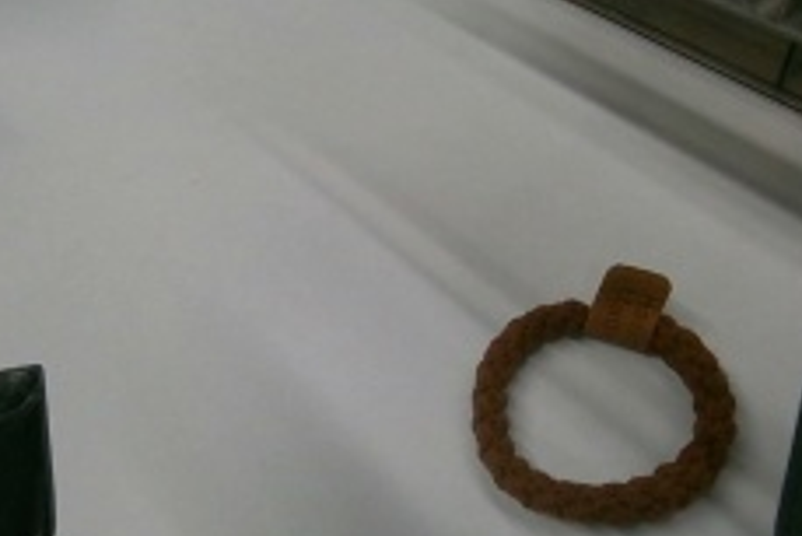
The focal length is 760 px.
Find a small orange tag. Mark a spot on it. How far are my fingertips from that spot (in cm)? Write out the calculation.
Where the fingertips would meet: pixel (394, 391), depth ≈ 11.2 cm
Small orange tag: pixel (632, 296), depth ≈ 16.4 cm
Forward = object depth - fingertip depth = 16.4 - 11.2 = 5.2 cm
Right of the fingertips ≈ 5.6 cm
Down from the fingertips ≈ -1.7 cm
Total distance = √(forward² + right² + down²) = √(5.2² + 5.6² + (-1.7)²) = 7.8 cm
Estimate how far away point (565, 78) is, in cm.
21.4
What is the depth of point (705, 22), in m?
0.199
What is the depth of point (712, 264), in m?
0.176
